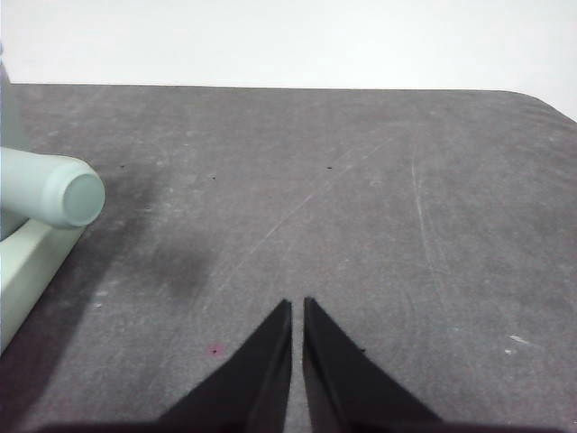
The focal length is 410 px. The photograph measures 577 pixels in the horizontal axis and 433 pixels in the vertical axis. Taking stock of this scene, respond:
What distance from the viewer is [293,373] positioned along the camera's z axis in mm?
237

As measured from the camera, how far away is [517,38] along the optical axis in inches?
25.03

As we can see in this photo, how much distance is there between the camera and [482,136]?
1.749ft

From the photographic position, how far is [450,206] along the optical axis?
0.390 metres

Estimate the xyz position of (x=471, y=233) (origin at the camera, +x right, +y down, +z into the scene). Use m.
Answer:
(0.154, 0.016, 0.356)

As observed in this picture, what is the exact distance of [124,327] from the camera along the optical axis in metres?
0.260

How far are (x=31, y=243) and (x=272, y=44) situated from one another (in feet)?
1.652

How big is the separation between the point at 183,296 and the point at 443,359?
0.572 ft

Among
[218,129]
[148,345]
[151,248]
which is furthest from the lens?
[218,129]

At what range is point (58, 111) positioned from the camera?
56.0 cm

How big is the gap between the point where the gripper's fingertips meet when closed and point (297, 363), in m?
0.133

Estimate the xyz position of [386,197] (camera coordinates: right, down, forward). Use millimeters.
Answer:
(89, -18, 401)

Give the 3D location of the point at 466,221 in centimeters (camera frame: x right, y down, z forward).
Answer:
(15.5, 0.6, 37.0)

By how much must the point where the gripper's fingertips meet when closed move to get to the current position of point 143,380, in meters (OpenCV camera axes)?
(-0.086, 0.063, 0.107)

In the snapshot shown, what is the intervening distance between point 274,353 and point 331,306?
19.7cm

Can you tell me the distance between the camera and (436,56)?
25.63 inches

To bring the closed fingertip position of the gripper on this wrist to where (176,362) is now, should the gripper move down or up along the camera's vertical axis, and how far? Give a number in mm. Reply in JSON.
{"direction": "down", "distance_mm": 57}

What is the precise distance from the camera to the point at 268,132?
52.6cm

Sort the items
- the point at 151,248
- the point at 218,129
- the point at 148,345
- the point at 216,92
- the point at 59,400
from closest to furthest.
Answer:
the point at 59,400 < the point at 148,345 < the point at 151,248 < the point at 218,129 < the point at 216,92

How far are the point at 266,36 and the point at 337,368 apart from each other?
63.4 cm

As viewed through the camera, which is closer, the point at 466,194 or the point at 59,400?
the point at 59,400

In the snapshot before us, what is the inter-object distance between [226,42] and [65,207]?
530 millimetres

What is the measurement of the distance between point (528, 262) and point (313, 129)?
1.006 feet

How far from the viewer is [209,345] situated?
251 mm

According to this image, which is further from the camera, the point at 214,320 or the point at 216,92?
the point at 216,92

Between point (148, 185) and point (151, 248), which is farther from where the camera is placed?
point (148, 185)

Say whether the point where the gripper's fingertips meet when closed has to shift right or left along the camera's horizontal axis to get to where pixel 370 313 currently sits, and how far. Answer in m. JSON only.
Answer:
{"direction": "right", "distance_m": 0.049}
